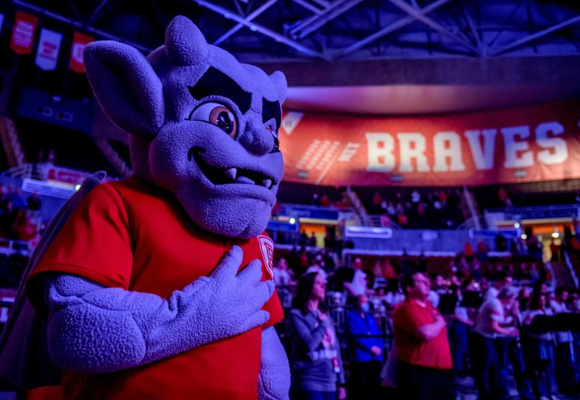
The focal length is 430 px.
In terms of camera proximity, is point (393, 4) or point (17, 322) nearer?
point (17, 322)

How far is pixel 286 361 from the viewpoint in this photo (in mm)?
1300

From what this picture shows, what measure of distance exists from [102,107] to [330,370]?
8.62ft

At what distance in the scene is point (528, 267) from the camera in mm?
13211

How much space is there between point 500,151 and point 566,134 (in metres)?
2.04

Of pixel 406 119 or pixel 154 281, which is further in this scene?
pixel 406 119

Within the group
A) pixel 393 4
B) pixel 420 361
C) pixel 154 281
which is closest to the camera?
pixel 154 281

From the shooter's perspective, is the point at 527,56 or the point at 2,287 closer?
the point at 2,287

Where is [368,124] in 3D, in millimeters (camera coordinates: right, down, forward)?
(2939, -2804, 15883)

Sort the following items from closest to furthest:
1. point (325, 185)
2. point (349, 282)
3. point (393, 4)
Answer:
point (349, 282), point (393, 4), point (325, 185)

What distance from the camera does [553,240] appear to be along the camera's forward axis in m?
16.1

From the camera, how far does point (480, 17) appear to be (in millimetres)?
14094

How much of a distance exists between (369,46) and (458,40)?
3.12 metres

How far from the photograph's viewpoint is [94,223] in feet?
3.16

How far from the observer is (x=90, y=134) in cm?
1545

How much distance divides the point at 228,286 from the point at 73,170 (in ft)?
44.6

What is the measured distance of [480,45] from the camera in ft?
46.0

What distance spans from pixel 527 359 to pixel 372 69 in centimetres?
1169

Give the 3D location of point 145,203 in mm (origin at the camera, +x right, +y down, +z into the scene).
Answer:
(-363, 10, 1072)

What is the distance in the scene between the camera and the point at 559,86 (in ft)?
46.3

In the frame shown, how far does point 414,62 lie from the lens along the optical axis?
1488 centimetres

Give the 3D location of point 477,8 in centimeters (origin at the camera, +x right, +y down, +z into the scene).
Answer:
(611, -622, 1387)

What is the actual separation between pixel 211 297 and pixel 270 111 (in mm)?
623
